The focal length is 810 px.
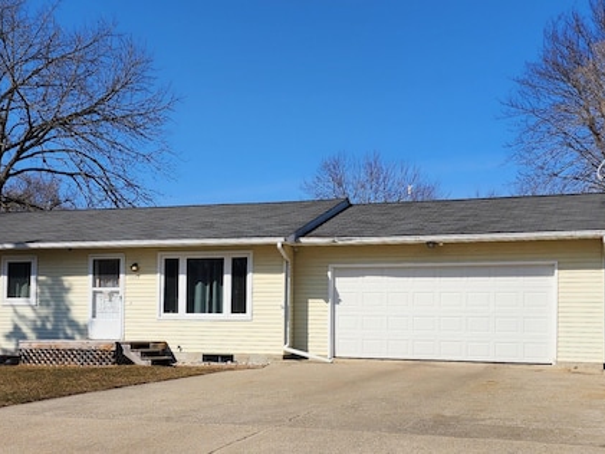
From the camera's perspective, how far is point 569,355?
48.4 ft

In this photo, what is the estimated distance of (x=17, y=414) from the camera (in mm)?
9193

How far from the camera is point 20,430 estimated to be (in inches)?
322

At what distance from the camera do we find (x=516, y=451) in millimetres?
6975

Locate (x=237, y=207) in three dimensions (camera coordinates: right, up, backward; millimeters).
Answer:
(-1613, 483, -20215)

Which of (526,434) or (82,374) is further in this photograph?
(82,374)

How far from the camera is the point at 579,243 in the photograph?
14806mm

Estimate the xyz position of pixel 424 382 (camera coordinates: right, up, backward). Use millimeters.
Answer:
(1832, -2341, -12254)

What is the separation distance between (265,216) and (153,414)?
378 inches

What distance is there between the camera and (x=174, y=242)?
54.4ft

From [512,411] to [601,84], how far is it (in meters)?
21.0

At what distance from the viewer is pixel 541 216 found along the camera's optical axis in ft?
52.2

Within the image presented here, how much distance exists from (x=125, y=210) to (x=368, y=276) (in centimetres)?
812

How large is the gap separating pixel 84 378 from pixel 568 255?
8789 mm

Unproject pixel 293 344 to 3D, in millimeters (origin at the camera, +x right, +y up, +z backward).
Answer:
(-178, -2398, -16641)

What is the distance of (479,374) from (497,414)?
15.2 feet

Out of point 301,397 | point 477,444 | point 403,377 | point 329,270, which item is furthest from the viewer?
point 329,270

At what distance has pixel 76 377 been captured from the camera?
13485 mm

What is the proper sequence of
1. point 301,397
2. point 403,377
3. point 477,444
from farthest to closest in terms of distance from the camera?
1. point 403,377
2. point 301,397
3. point 477,444

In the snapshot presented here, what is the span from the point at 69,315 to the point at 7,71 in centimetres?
1550

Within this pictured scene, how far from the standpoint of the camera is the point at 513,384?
39.3ft

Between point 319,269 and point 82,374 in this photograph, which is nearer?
point 82,374

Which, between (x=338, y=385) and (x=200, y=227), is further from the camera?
(x=200, y=227)
